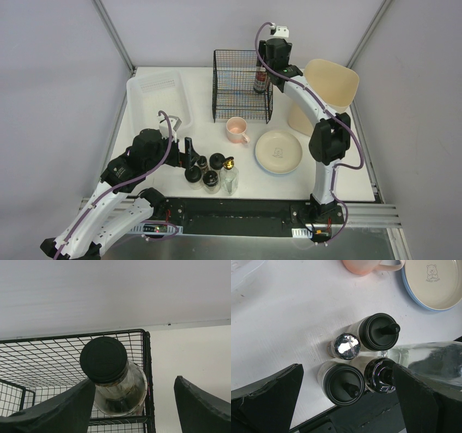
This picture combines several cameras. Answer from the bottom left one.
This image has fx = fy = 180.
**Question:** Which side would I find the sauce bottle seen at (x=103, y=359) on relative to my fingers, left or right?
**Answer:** Left, I think.

